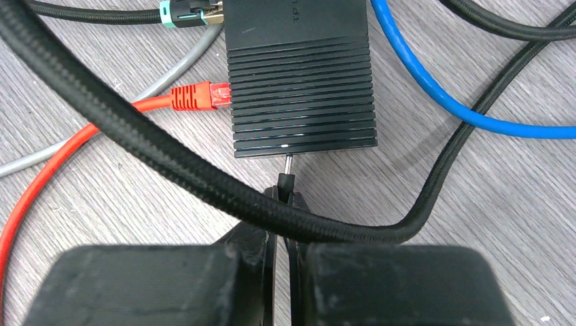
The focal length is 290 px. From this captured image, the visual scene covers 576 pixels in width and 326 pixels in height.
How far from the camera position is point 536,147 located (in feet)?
0.48

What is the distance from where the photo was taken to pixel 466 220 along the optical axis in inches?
5.94

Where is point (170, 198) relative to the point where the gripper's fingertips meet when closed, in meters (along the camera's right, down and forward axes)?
(-0.065, 0.003, 0.018)

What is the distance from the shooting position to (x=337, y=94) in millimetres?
132

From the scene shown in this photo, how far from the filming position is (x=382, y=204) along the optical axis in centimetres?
15.6

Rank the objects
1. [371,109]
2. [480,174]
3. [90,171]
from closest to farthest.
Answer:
[371,109] < [480,174] < [90,171]

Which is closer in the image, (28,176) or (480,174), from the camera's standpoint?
(480,174)

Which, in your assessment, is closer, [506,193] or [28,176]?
[506,193]

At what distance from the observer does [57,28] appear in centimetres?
17.6

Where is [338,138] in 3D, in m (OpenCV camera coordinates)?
(0.022, -0.012, 0.132)

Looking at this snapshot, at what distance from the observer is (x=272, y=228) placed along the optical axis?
6.7 cm

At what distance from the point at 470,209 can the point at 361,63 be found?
0.09 m

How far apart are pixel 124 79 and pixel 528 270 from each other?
0.798 feet

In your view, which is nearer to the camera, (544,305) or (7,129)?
(544,305)

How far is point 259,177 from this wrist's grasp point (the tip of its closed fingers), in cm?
2.1

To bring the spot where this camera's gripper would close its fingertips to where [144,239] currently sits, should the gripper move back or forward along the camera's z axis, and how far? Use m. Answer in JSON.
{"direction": "forward", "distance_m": 0.020}

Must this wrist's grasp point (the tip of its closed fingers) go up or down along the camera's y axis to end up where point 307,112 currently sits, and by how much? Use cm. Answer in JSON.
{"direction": "up", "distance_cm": 4.0}

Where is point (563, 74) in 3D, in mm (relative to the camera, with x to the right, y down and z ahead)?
(138, -45, 146)

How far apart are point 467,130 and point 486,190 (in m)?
0.03

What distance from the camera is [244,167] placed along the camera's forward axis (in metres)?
0.16

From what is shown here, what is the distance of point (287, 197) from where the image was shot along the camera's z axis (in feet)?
0.43

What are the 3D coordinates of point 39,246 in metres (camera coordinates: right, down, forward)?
(-0.152, 0.050, 0.176)

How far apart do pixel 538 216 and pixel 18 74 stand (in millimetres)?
306

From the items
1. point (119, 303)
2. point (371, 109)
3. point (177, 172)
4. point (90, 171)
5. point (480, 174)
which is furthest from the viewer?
point (90, 171)

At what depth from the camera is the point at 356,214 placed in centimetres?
15.7

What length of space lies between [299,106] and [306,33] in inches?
1.28

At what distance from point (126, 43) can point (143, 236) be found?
0.373 ft
